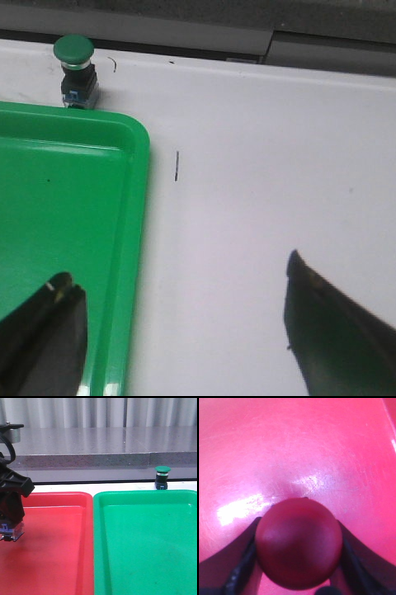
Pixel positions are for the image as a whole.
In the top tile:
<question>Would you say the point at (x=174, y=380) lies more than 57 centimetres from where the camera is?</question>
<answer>no</answer>
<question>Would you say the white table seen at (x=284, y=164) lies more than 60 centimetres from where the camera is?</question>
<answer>no</answer>
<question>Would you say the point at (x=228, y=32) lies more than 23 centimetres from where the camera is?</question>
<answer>yes</answer>
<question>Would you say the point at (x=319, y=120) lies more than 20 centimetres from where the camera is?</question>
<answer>yes</answer>
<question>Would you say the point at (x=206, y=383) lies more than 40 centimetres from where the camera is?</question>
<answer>no</answer>
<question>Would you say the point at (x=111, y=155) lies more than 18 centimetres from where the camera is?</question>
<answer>yes</answer>
